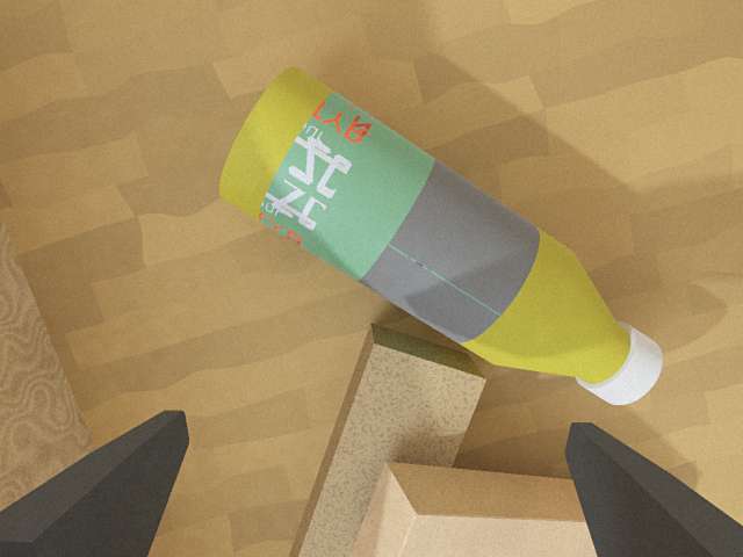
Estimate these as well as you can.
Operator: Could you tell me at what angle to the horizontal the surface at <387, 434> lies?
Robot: 0°
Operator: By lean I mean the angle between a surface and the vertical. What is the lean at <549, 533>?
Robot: 72°
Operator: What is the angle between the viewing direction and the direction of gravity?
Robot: 10°
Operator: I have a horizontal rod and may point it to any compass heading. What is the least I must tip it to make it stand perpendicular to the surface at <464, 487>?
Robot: 0°
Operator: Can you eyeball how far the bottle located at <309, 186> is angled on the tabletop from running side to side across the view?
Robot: 32°
